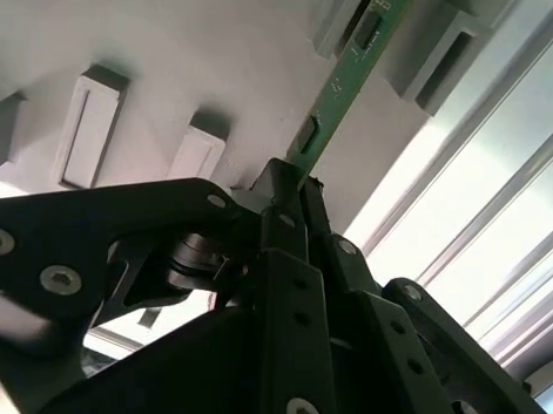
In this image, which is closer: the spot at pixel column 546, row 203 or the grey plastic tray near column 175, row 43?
the grey plastic tray near column 175, row 43
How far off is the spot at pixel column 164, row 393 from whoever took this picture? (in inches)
approximately 2.6 inches
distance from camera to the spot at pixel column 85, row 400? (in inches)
approximately 2.4 inches
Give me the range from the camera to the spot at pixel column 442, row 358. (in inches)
approximately 4.3 inches
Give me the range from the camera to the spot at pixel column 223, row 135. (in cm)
approximately 20.6 centimeters
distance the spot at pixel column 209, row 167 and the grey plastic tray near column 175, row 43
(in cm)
approximately 5.2 centimeters
